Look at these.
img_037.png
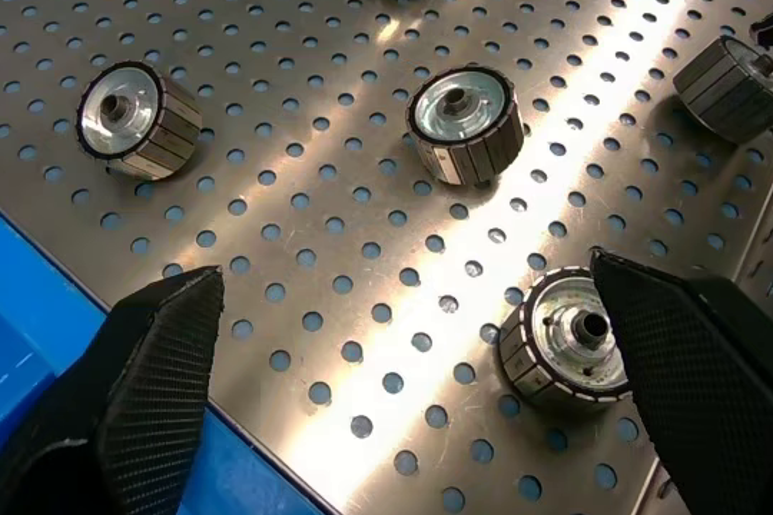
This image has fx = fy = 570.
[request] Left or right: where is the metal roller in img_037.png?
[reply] left
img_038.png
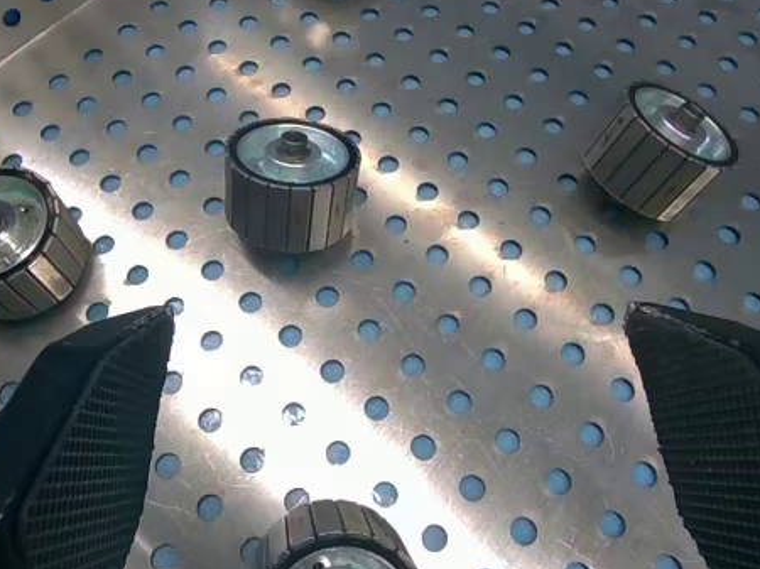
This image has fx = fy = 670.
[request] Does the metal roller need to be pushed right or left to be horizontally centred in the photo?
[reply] left
